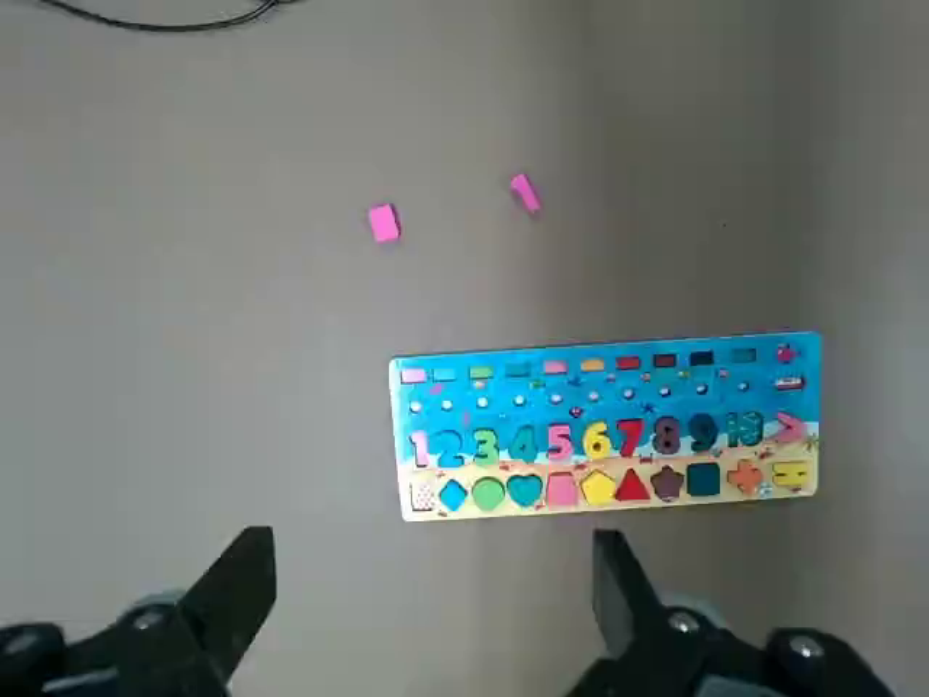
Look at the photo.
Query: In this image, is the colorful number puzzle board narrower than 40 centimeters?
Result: yes
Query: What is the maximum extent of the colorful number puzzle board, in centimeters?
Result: Around 44.9 centimeters, longest side.
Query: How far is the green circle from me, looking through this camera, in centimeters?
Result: It's about 60.6 centimeters away.
